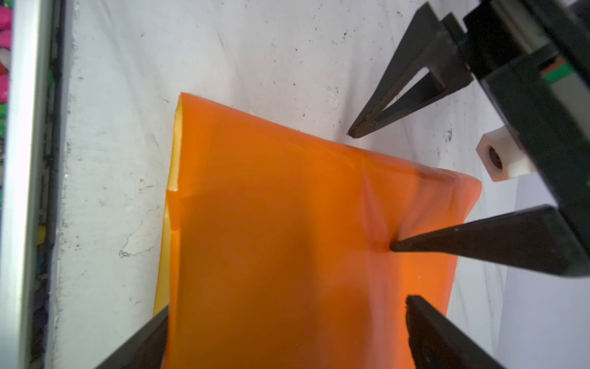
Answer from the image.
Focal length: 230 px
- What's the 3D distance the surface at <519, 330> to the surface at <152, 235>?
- Straight line: 0.712 metres.
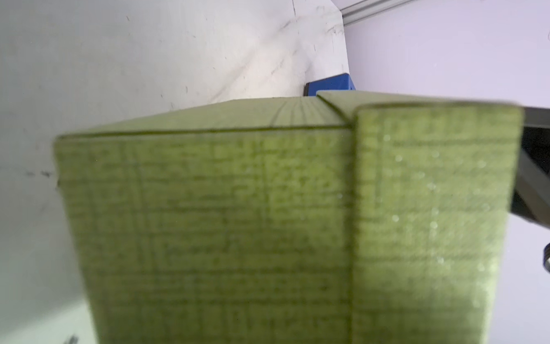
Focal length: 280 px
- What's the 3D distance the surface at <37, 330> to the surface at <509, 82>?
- Straight line: 0.762 metres.
